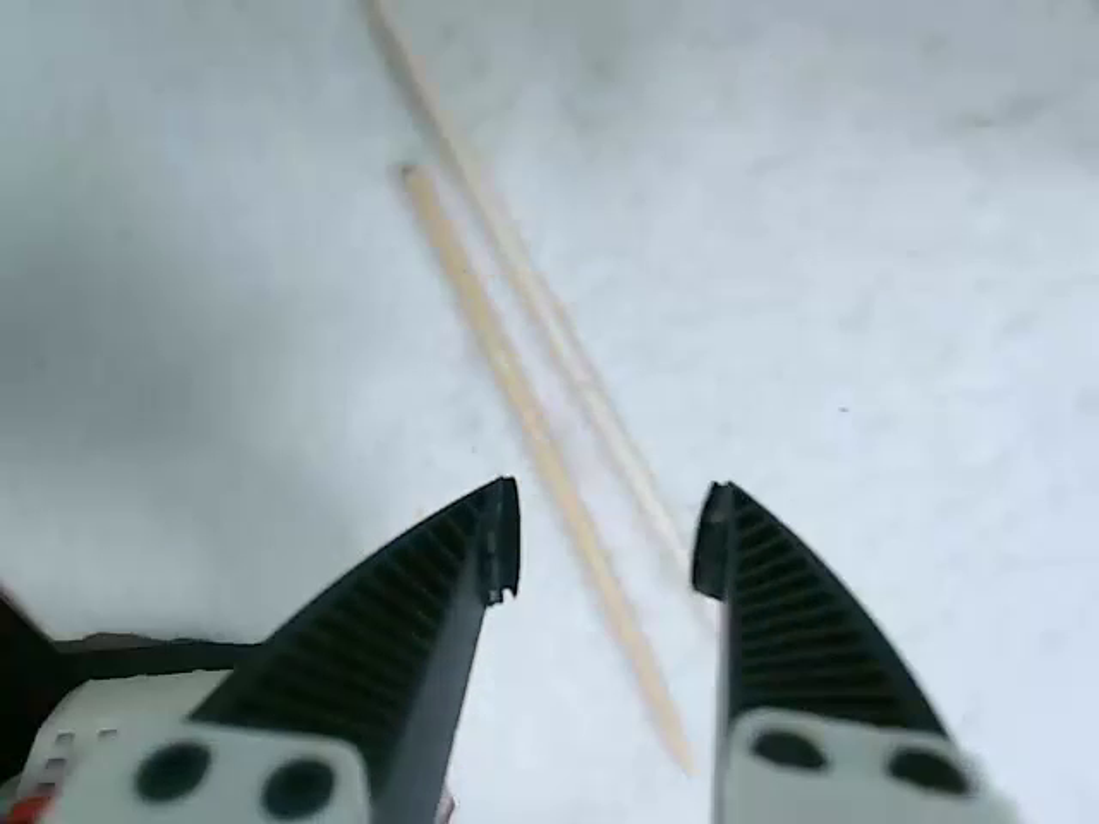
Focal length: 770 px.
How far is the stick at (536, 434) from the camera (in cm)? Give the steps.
Actual span ≈ 18.7 cm
Endpoints: (411, 167), (691, 764)
Span in the image = √((691 - 411)² + (764 - 167)²) = 659 px
Distance from the camera = focal length · actual span / span in the image = 770 · 18.7 / 659 = 21.8 cm
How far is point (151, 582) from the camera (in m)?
0.199
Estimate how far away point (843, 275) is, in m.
0.198
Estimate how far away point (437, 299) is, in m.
0.187
